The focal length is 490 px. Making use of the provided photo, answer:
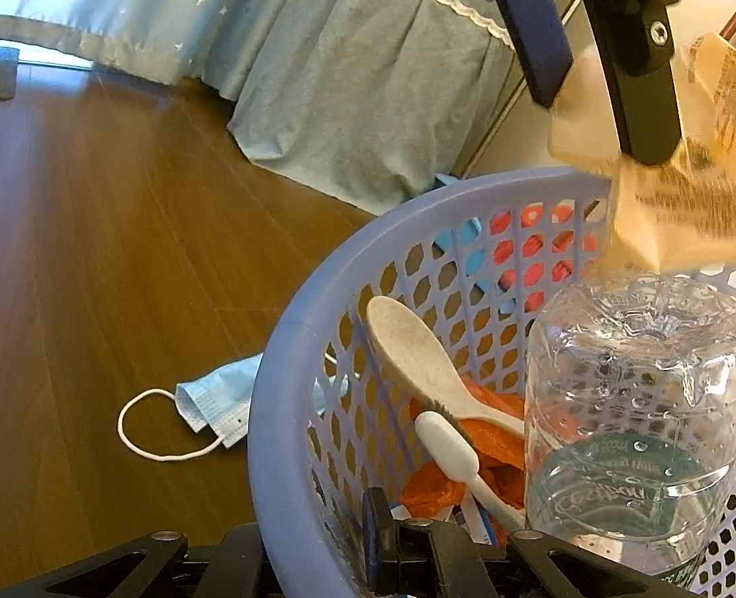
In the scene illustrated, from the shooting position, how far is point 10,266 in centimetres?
30.2

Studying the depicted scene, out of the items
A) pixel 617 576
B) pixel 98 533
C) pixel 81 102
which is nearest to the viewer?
pixel 617 576

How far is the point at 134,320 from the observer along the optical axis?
0.32 m

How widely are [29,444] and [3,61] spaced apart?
2.832ft

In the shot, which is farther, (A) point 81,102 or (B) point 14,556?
(A) point 81,102

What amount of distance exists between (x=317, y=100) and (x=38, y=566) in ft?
2.26

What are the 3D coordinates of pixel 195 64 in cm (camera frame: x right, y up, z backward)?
(-31.7, 46.4, -87.1)

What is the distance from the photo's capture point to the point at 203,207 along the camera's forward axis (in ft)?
1.72

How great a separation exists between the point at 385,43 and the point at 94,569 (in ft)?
2.48

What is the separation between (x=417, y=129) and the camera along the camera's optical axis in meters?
0.74

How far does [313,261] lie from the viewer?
0.54m

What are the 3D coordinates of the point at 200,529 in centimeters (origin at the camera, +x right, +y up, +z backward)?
(-8.1, -11.0, -21.9)

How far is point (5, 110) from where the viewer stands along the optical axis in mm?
526

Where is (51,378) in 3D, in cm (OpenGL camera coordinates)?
(-17.8, -3.9, -24.6)

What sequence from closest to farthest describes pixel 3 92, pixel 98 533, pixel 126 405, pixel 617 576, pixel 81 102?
pixel 617 576, pixel 98 533, pixel 126 405, pixel 3 92, pixel 81 102

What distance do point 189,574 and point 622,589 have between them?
7.2cm

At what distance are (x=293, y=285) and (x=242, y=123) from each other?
426mm

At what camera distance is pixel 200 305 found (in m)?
0.37

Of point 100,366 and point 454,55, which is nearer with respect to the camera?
point 100,366

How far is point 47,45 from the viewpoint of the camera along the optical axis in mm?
722

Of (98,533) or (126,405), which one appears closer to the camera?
(98,533)

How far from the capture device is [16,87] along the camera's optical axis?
0.61 meters

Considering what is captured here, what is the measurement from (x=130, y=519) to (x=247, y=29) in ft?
2.88
